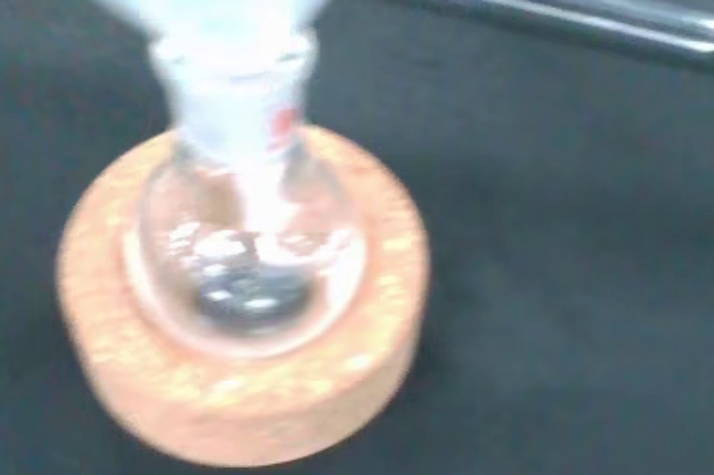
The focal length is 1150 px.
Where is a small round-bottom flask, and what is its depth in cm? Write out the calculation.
Position in the image: (243, 245)
Edges: (140, 199), (347, 194)
Size in pixels = √((347 − 140)² + (199 − 194)²) = 207 px
Physical size ≈ 4.4 cm
Depth = focal length × physical size / size in pixels = 1150 × 4.4 / 207 = 24.4 cm
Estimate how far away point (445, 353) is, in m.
0.284
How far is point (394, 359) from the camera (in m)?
0.259
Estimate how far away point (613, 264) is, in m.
0.304
